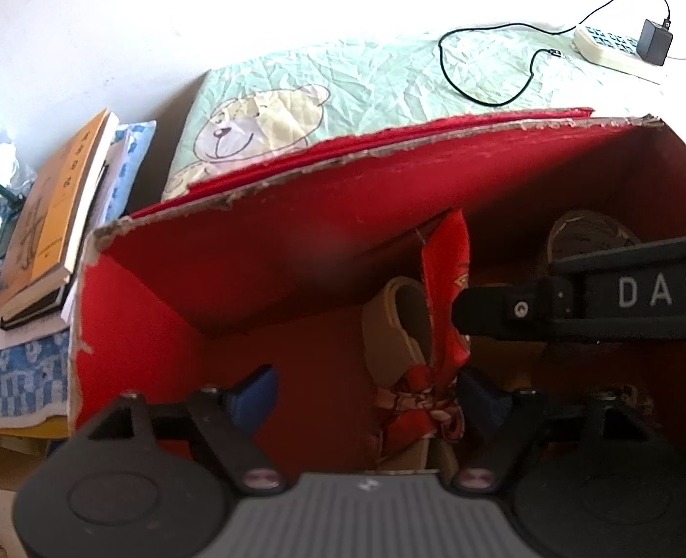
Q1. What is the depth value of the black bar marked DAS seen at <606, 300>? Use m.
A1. 0.06 metres.

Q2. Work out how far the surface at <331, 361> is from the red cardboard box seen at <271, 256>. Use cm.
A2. 9 centimetres.

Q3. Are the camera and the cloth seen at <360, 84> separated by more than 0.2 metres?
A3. Yes.

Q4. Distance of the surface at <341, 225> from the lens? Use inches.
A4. 7 inches.

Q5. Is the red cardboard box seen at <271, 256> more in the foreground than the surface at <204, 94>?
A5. Yes.

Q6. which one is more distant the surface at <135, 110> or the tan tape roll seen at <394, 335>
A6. The surface at <135, 110>.

